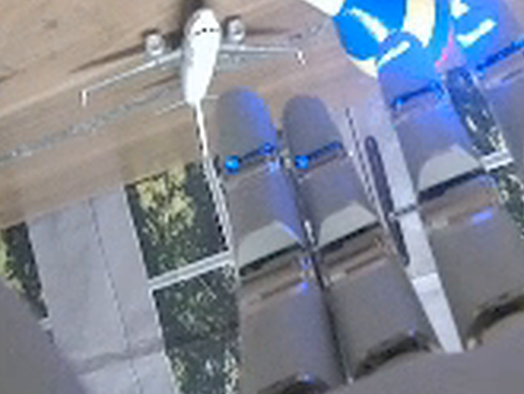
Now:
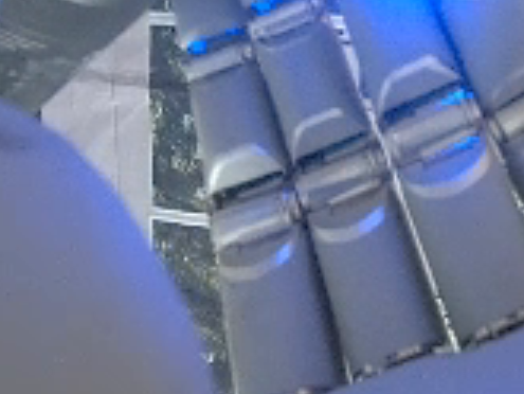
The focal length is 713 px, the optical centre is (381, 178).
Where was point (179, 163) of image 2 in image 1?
out of view
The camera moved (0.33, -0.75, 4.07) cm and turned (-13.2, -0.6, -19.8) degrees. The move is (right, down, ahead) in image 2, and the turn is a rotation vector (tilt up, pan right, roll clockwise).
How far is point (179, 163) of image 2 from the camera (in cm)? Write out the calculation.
In image 1: out of view, so can't triangulate
Depth ≈ 75.2 cm
